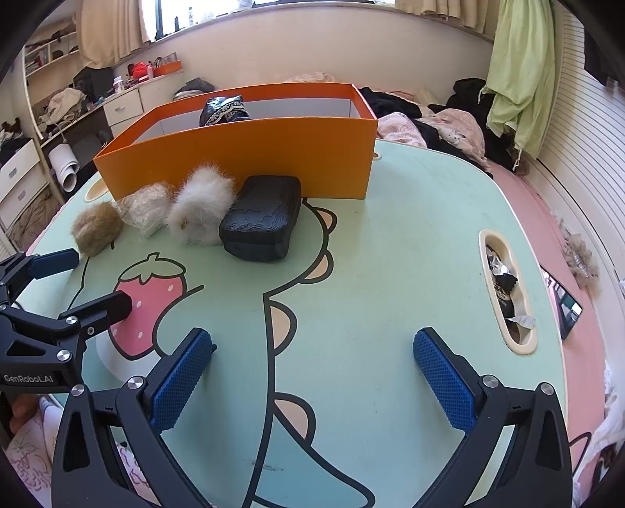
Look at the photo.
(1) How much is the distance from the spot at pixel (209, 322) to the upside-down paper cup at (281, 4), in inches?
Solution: Not in the image
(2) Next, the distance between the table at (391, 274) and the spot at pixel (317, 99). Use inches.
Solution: Approximately 8.1 inches
